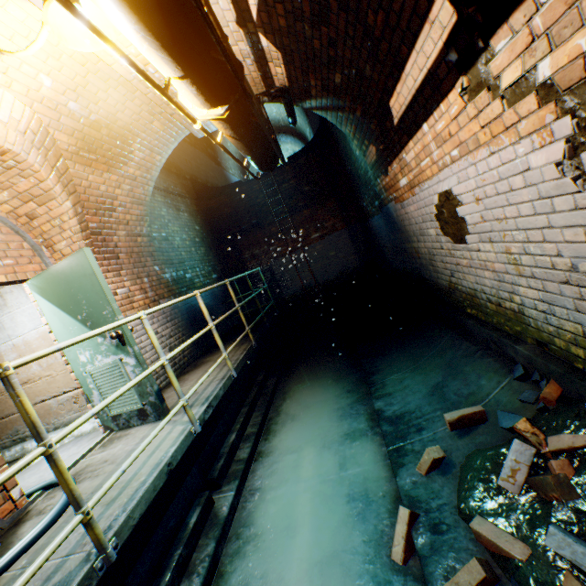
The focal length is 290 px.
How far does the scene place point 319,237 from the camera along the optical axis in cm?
968

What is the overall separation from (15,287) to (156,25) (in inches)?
159

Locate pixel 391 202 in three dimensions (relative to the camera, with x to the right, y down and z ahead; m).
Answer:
(1.67, -1.53, 4.96)

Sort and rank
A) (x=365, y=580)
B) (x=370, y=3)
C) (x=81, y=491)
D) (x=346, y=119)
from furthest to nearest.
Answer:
(x=346, y=119) > (x=81, y=491) > (x=370, y=3) > (x=365, y=580)

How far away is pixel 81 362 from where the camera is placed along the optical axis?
11.7 ft

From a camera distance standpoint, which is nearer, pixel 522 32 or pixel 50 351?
pixel 522 32

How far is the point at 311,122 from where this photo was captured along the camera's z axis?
481 inches

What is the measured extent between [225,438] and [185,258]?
465 cm

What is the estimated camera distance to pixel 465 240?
279cm

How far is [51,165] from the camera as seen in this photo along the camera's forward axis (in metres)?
3.35

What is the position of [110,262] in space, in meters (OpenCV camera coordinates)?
(-2.84, -0.48, 4.56)

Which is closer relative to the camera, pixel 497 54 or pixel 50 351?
pixel 497 54

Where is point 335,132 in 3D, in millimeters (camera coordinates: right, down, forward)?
(1120, -4227, 7707)

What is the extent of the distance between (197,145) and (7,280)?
33.0 feet

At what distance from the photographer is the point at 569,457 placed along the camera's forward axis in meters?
1.75

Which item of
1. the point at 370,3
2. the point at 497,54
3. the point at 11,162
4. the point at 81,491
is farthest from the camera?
the point at 11,162

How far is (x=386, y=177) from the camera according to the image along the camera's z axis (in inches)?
179

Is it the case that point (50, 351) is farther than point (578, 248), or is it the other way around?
point (50, 351)

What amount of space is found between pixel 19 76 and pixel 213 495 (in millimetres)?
4513

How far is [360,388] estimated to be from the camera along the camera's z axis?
4316 mm

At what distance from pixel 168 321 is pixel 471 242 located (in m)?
5.02

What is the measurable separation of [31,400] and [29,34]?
14.4ft

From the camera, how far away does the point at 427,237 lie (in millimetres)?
3955
